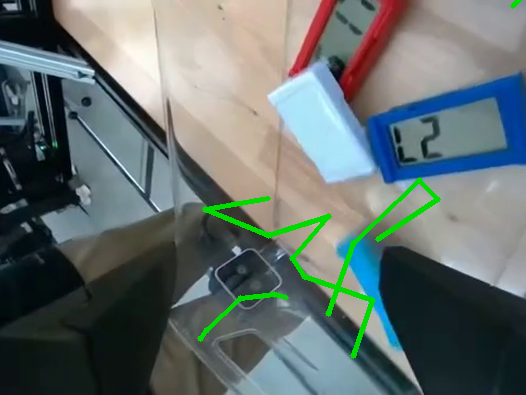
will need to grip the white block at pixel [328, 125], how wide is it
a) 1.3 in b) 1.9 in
a) 1.3 in
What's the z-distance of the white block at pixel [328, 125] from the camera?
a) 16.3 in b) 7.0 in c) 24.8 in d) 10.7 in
b) 7.0 in
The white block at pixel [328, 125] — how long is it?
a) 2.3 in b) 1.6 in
a) 2.3 in
